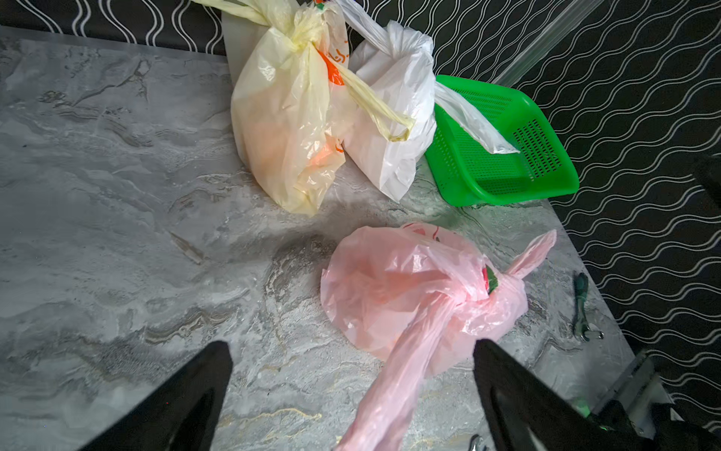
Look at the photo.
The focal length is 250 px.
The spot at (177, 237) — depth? approx. 0.302 m
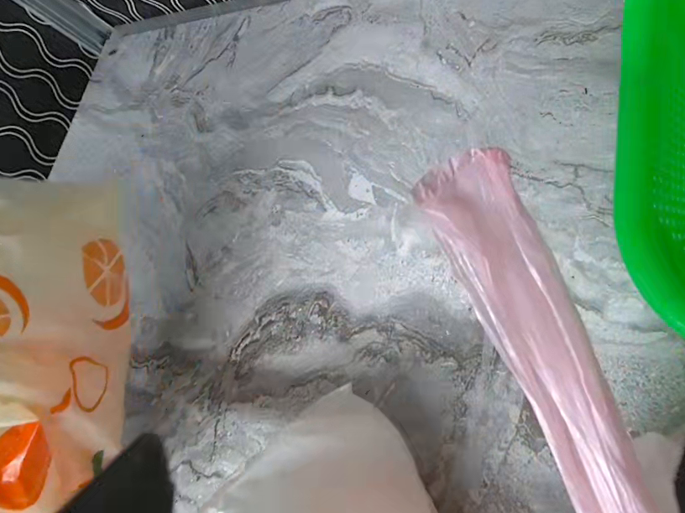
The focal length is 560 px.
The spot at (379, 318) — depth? approx. 0.450 m
